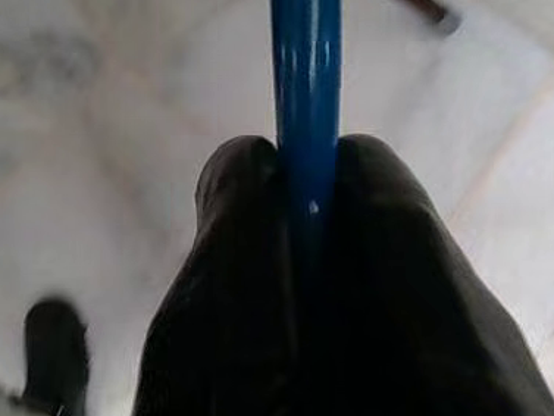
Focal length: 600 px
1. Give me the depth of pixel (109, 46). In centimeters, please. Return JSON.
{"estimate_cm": 62.4}
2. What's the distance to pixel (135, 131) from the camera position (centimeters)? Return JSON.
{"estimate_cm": 62.5}
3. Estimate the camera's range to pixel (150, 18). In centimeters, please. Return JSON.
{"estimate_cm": 62.5}
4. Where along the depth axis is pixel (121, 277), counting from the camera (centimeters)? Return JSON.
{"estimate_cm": 62.5}
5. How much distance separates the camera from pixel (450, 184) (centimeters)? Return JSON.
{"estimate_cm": 63.8}
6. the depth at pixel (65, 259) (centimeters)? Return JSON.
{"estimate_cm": 62.3}
